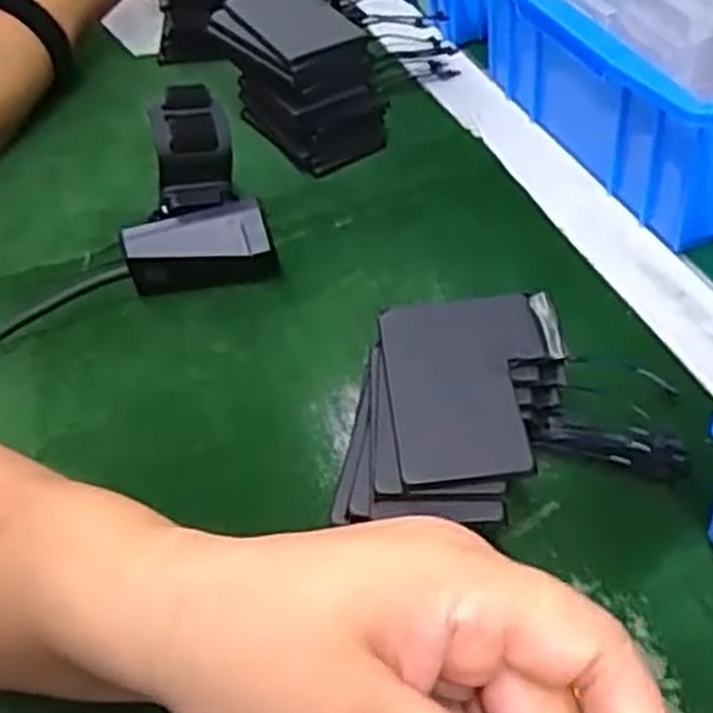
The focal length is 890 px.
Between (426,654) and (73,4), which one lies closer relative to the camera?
(426,654)

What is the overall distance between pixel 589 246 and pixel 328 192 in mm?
142

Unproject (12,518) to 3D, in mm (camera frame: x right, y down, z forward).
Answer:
(-94, 44, 245)

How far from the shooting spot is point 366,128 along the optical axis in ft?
1.619

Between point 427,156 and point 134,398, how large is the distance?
21.5 centimetres

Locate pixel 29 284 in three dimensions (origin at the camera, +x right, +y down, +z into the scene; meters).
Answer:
(-0.164, -0.036, 0.451)

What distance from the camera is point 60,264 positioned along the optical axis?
458 mm

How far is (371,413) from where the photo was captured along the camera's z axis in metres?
0.358

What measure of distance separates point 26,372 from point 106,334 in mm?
39

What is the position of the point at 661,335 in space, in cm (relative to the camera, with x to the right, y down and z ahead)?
(13.5, -0.9, 39.1)

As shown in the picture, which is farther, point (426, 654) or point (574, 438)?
point (574, 438)

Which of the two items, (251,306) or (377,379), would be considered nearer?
(377,379)

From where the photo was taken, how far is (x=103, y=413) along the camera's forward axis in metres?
0.394

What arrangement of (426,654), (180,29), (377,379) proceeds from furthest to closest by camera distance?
(180,29) > (377,379) > (426,654)

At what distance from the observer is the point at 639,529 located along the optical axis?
324 mm

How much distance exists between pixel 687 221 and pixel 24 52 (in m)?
0.390

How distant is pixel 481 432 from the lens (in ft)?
1.127

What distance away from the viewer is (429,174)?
1.600 feet

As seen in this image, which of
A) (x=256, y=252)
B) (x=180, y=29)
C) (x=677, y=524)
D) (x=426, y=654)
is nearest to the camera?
(x=426, y=654)

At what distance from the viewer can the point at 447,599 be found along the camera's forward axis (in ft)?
0.621

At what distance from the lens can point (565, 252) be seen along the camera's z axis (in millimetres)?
429

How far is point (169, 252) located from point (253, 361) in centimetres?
6.7

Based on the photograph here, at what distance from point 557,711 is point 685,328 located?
237 mm
